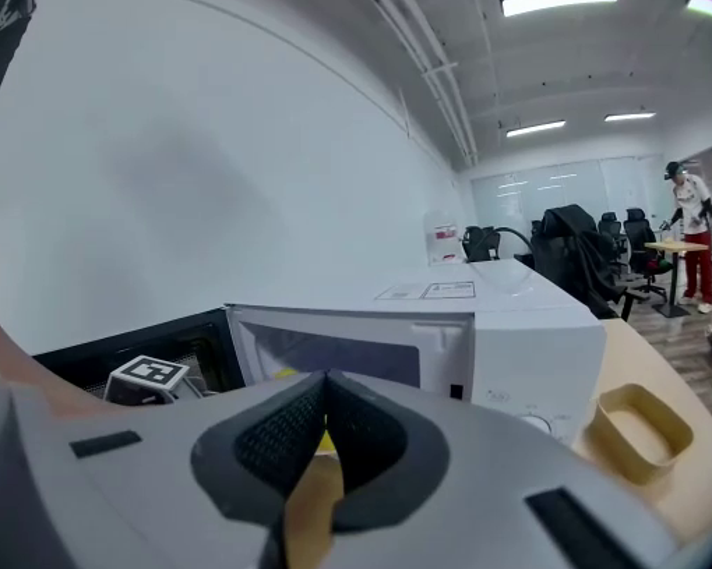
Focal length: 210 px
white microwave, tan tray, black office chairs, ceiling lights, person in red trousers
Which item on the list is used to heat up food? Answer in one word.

Microwave

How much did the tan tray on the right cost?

I can't tell what the tray cost from a photo.

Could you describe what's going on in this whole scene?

A gripper with dark, pointed fingers is in front of a white appliance whose door is open, with a plain white wall behind it. A tan tray sits to the right. Further back is an office-like room with black chairs, ceiling lights and a person standing by a small table.

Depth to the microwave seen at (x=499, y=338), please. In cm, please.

10.4 cm

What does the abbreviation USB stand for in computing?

Universal Serial Bus

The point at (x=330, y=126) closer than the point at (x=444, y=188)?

yep

